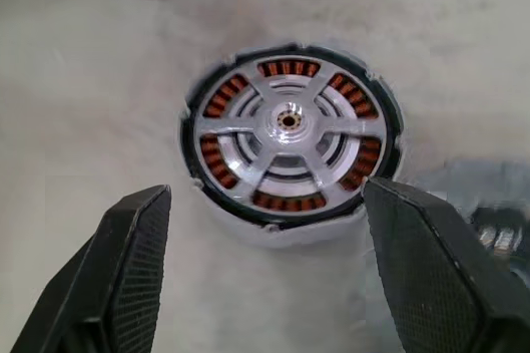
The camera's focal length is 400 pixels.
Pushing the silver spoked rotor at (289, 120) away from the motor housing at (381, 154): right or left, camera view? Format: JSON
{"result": "left"}
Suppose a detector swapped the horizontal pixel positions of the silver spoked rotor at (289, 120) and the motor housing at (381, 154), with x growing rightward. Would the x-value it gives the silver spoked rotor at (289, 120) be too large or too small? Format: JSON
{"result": "too large"}
